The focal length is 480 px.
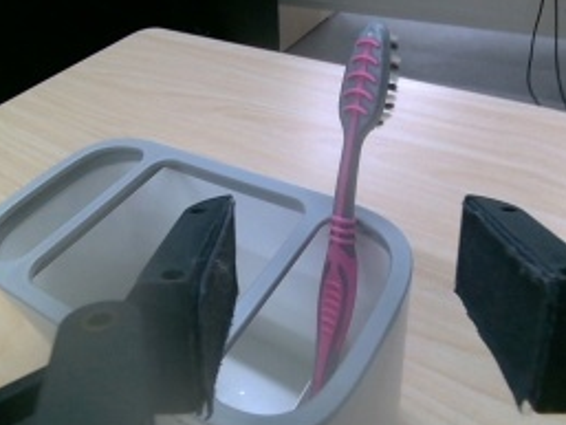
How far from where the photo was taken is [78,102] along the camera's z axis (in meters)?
0.491

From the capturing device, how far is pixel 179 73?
50.5cm

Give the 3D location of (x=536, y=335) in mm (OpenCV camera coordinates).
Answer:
(39, 19, 71)

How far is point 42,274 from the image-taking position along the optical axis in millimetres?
164

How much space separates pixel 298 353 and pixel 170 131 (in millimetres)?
256

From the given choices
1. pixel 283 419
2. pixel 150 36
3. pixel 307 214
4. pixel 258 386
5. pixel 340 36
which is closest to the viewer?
pixel 283 419

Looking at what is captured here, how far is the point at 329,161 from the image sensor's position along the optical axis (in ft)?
1.177

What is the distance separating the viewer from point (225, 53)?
0.524 meters

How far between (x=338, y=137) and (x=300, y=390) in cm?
21.2

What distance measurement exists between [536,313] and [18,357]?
0.926 ft

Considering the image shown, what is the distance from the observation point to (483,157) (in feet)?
1.104

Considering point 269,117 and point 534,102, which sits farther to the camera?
point 534,102

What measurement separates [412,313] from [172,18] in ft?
4.842

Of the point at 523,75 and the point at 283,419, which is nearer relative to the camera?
the point at 283,419

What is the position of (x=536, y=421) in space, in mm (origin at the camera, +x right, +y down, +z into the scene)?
(111, 91, 205)

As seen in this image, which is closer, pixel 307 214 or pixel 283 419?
pixel 283 419

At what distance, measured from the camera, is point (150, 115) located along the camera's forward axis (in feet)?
1.475

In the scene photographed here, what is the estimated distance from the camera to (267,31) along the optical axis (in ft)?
4.600

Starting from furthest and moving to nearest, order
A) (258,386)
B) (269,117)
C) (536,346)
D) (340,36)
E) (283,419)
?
(340,36)
(269,117)
(258,386)
(283,419)
(536,346)

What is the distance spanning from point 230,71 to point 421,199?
10.46 inches

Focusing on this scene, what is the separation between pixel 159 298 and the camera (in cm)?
7.3

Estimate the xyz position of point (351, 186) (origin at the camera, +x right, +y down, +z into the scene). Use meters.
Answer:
(0.021, -0.008, 0.143)

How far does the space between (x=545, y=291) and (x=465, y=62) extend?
1806 millimetres
